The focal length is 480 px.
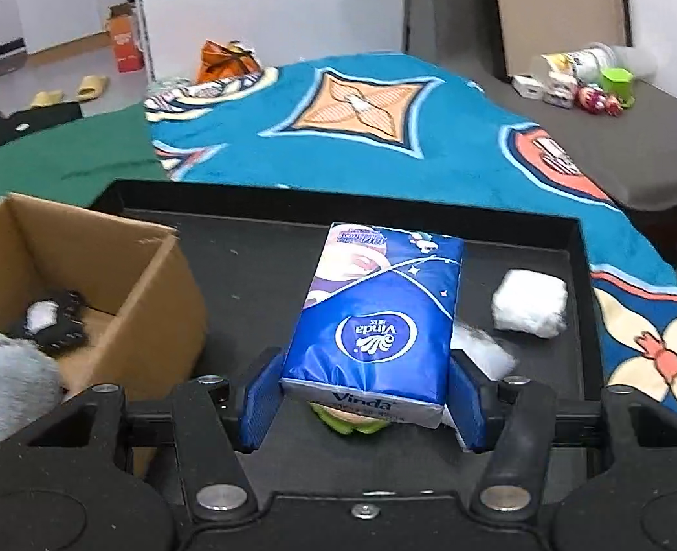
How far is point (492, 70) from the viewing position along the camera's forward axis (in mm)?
692

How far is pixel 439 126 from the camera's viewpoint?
0.489 m

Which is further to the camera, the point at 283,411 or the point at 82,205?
the point at 82,205

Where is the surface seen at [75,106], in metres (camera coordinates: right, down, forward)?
(-0.736, -0.449, 1.135)

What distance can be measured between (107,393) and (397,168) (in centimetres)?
39.4

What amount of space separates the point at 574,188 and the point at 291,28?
1306mm

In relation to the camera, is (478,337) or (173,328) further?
(478,337)

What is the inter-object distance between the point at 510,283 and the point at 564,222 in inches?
3.06

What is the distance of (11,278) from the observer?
278 mm

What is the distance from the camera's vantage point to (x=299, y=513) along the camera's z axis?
0.057m

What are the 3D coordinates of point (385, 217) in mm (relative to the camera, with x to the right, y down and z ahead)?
(35, -43, 356)

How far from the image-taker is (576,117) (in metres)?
0.584

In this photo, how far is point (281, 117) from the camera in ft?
1.744

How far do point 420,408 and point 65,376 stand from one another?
25.2 centimetres

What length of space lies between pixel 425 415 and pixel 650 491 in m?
0.070

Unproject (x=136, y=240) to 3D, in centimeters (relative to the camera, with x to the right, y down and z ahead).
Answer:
(-11.4, -1.8, 25.5)

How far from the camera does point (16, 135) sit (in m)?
1.027

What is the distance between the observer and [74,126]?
0.561 meters

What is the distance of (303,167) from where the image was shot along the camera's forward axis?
0.457 metres

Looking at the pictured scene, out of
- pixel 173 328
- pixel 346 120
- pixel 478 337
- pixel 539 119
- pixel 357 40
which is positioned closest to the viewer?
pixel 173 328

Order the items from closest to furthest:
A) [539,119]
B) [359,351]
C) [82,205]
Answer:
1. [359,351]
2. [82,205]
3. [539,119]

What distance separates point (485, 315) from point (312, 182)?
0.212 m

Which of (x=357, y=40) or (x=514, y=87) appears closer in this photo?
(x=514, y=87)
